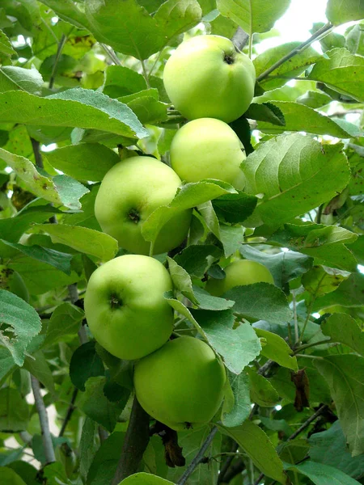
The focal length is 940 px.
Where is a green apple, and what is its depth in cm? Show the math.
Pixel: (129, 305)
Edges: (129, 255), (130, 359)
Apparent size = sqrt((130 - 129)**2 + (359 - 255)**2) = 104 px
Real size ~ 6.9 cm
Depth = focal length * real size / apparent size = 940 * 6.9 / 104 = 62.4 cm
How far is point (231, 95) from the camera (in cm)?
70.2
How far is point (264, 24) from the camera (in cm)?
78.1
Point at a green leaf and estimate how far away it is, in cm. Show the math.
Pixel: (294, 176)
Edges: (245, 191), (346, 160)
Apparent size = sqrt((346 - 245)**2 + (191 - 160)**2) = 106 px
Real size ~ 7.7 cm
Depth = focal length * real size / apparent size = 940 * 7.7 / 106 = 68.3 cm
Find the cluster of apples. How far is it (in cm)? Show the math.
Pixel: (143, 278)
Edges: (146, 411), (201, 35)
Apparent size = sqrt((201 - 146)**2 + (411 - 35)**2) = 380 px
Real size ~ 26.5 cm
Depth = focal length * real size / apparent size = 940 * 26.5 / 380 = 65.6 cm
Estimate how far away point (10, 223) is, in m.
0.76
